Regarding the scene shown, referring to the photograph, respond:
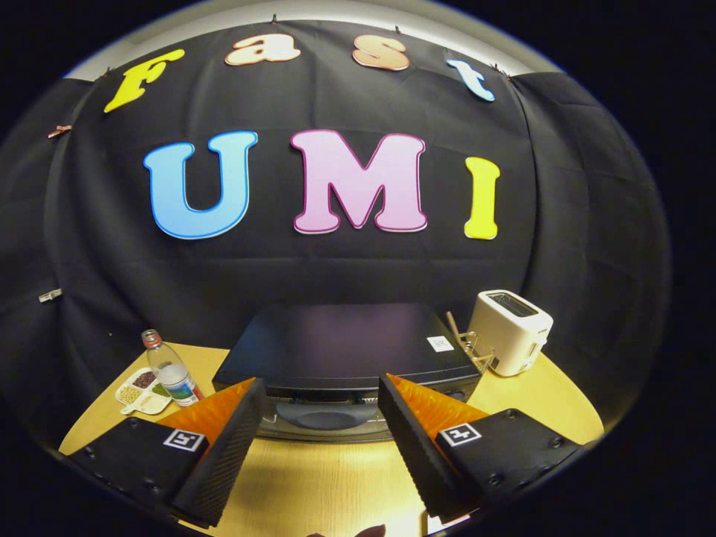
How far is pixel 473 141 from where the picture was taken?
635 mm

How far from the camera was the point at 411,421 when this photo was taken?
8.6 cm

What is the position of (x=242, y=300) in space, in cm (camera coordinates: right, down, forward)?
(-30.5, 9.9, 59.5)

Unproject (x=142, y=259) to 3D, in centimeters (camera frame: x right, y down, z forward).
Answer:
(-59.3, -3.7, 48.6)

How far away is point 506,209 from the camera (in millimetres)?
728

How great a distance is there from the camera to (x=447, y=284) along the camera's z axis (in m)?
0.73

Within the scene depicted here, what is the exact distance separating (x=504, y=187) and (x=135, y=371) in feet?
4.21

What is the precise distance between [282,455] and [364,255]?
0.55 meters

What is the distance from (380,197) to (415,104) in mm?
384

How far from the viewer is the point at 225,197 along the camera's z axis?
20.34 inches

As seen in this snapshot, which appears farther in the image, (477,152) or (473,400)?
(477,152)

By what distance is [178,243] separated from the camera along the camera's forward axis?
0.51m

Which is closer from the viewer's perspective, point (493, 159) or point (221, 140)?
point (221, 140)

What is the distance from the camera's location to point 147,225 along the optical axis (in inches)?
18.52

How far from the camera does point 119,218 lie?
1.408ft

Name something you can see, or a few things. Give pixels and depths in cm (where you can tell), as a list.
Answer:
- dark handle (327, 412): 20.0 cm
- round wooden table (323, 485)

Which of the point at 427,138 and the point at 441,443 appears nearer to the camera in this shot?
the point at 441,443

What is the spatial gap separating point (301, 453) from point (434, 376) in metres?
0.26
